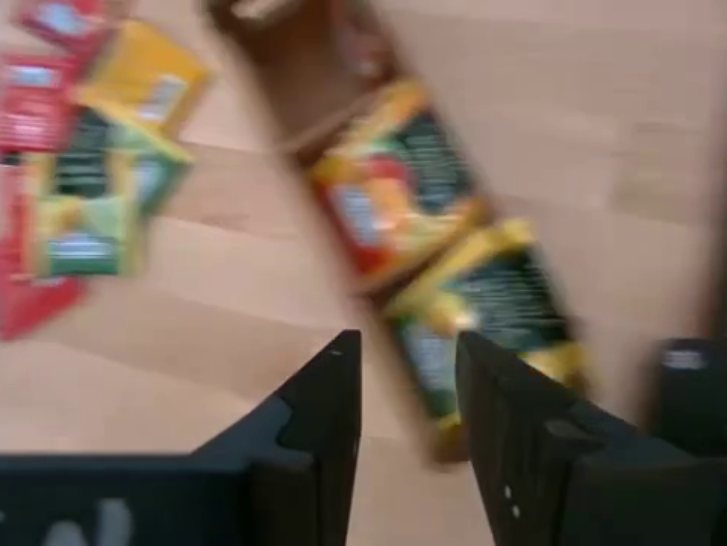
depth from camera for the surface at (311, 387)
Approximately 0.075 meters
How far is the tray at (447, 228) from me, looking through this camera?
Approximately 0.213 meters
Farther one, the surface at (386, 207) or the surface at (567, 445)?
The surface at (386, 207)
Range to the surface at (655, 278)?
Approximately 0.238 meters
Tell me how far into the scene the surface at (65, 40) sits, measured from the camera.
Approximately 0.322 meters
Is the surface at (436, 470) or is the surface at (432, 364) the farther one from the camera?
The surface at (436, 470)
